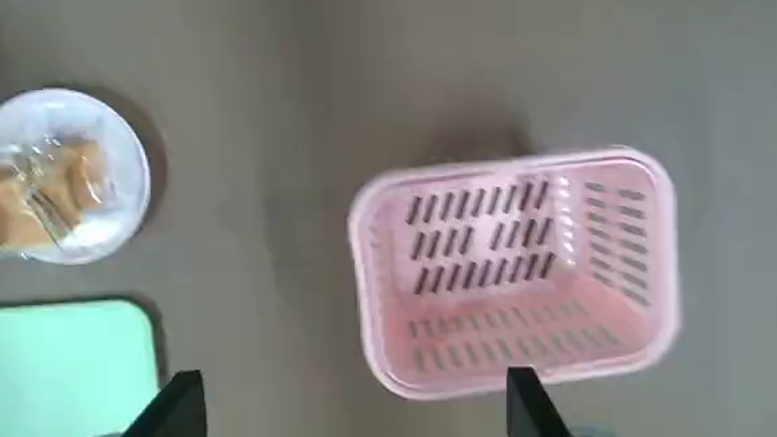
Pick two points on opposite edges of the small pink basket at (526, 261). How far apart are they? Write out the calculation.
Actual span ≈ 27.8 cm
Edges: (358, 292), (675, 254)
Span in pixels = sqrt((675 - 358)^2 + (292 - 254)^2) = 319 px
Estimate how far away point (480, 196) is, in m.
0.587
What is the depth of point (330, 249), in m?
0.590
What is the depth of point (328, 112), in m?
0.571
